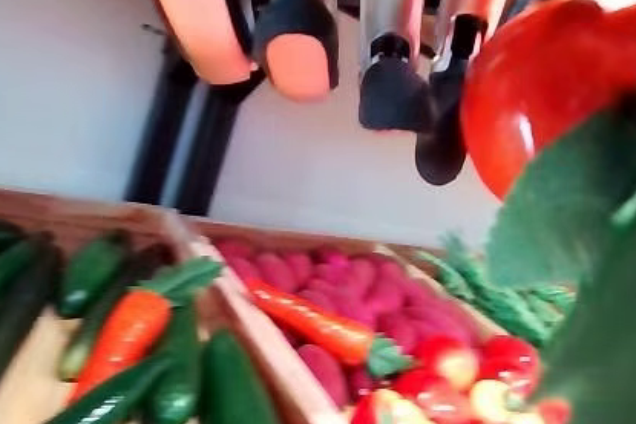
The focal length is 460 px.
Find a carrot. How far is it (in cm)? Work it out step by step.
Location: (350, 340)
Opposite edges: (247, 282), (399, 371)
Apparent size = sqrt((399 - 247)^2 + (371 - 282)^2) = 176 px
True size ≈ 18.3 cm
Distance from the camera = focal length * true size / apparent size = 460 * 18.3 / 176 = 47.8 cm
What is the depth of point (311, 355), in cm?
43.7
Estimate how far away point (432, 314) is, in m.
0.593
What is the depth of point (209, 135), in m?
0.754
